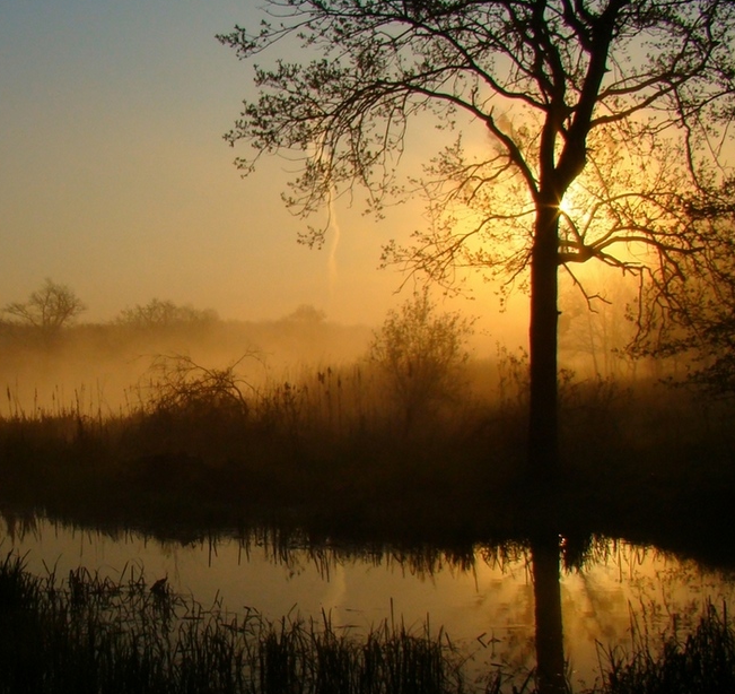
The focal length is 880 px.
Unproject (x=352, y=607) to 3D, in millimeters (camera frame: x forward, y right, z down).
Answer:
(8154, -137, 2423)

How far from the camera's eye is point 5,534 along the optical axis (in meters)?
12.2

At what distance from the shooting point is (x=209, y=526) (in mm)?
12479

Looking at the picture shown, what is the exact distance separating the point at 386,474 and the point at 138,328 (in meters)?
60.1

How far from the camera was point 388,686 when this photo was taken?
5.66 metres

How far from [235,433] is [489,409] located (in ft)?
16.7

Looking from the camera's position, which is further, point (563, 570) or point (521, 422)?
point (521, 422)

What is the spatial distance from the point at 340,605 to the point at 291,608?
26.4 inches

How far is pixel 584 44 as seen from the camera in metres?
13.3

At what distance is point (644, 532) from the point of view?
446 inches

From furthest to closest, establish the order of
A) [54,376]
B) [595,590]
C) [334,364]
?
1. [54,376]
2. [334,364]
3. [595,590]

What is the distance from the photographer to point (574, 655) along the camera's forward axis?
6706 mm

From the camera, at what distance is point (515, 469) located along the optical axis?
14.1m

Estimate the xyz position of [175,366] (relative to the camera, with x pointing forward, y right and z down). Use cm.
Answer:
(2005, -439, 45)

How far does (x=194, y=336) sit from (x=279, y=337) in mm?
7193

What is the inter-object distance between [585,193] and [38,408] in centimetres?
1547

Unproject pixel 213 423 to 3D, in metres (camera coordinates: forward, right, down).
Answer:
(17.85, -3.13, 1.55)

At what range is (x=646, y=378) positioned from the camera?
27808 mm

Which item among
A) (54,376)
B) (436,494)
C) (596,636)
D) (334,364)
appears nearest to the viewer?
(596,636)

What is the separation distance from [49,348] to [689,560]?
62443 mm

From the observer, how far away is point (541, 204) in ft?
45.1

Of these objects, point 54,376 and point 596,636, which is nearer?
point 596,636

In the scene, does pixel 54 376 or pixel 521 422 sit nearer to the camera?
pixel 521 422
